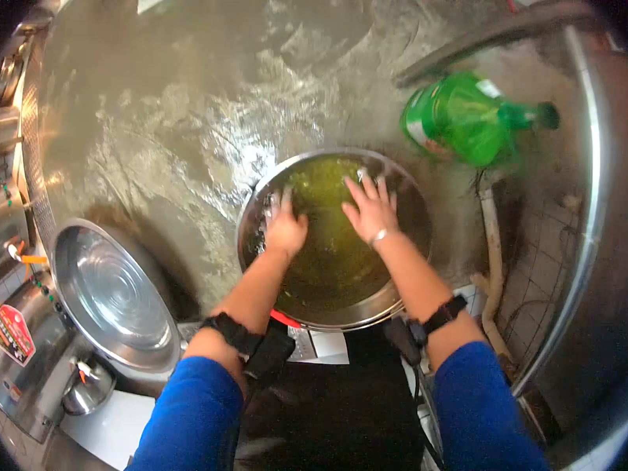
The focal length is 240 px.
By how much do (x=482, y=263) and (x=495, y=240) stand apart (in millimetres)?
158

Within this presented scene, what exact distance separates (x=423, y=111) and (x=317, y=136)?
30.2 cm

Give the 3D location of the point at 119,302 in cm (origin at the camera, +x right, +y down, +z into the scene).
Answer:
(-82.6, 27.0, 74.0)

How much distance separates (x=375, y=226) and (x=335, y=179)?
0.164 m

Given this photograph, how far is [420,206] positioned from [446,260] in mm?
608

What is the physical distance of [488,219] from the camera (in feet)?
2.173

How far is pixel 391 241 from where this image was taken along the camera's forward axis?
1.213 ft

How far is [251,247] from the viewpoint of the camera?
45.2 centimetres

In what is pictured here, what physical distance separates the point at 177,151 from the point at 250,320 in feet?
2.044

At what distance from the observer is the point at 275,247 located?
0.364 m

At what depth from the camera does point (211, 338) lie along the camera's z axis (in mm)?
223

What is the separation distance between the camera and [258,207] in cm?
43.1

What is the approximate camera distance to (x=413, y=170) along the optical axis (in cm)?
70.5

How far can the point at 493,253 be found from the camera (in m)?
0.677

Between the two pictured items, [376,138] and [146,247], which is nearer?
[376,138]

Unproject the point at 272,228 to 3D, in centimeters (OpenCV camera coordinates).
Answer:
(-7.0, -1.3, 40.6)

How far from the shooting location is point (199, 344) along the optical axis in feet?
0.710

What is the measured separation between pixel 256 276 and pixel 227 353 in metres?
0.120

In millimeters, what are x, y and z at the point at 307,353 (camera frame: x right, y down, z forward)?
(-26, 502, 938)
